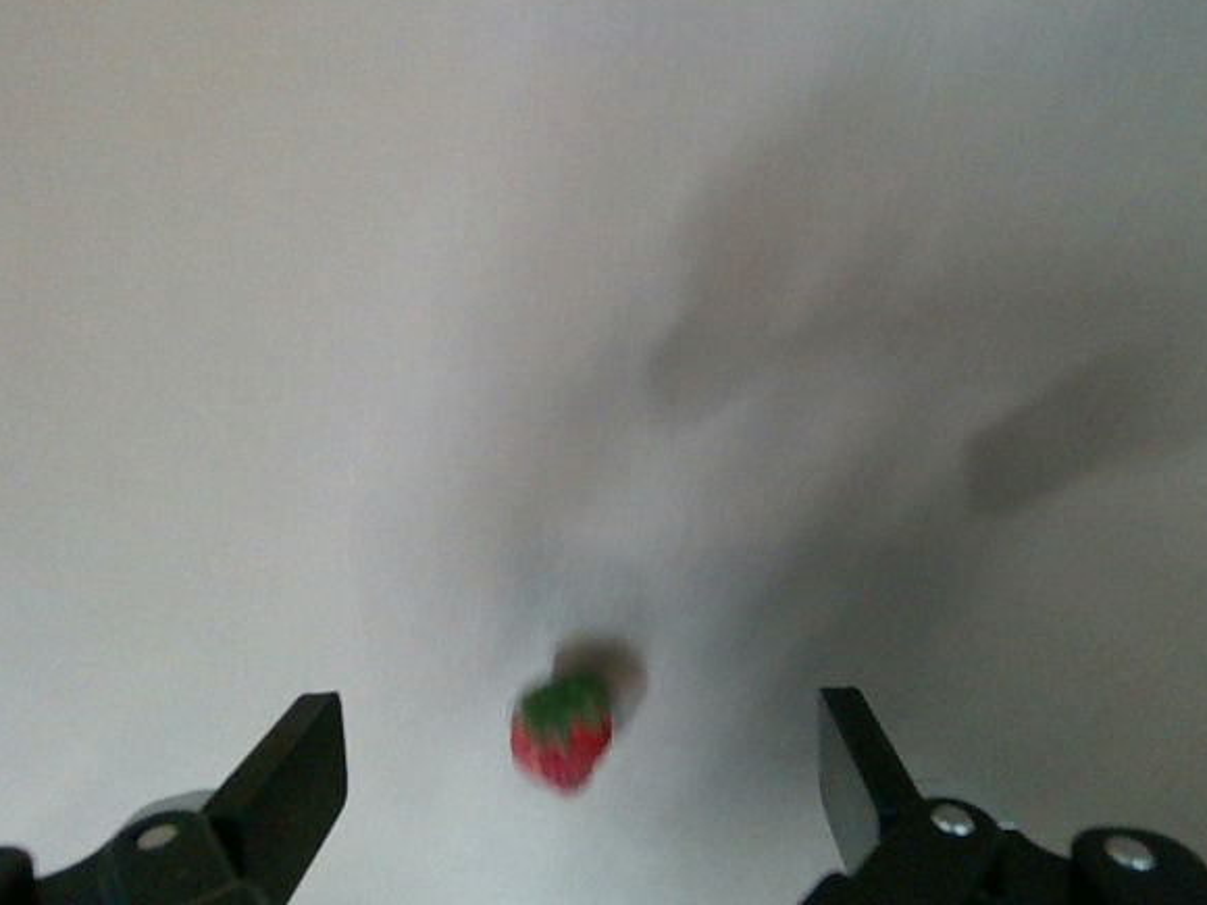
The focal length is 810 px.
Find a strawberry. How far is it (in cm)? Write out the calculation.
Pixel: (562, 718)
Endpoints: (534, 777), (589, 675)
Size in the image = sqrt((589 - 534)^2 + (777 - 675)^2) = 116 px
Real size: about 3.5 cm
Depth = focal length * real size / size in the image = 810 * 3.5 / 116 = 24.4 cm
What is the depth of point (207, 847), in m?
0.10
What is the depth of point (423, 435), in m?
0.24
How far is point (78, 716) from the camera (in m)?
0.39
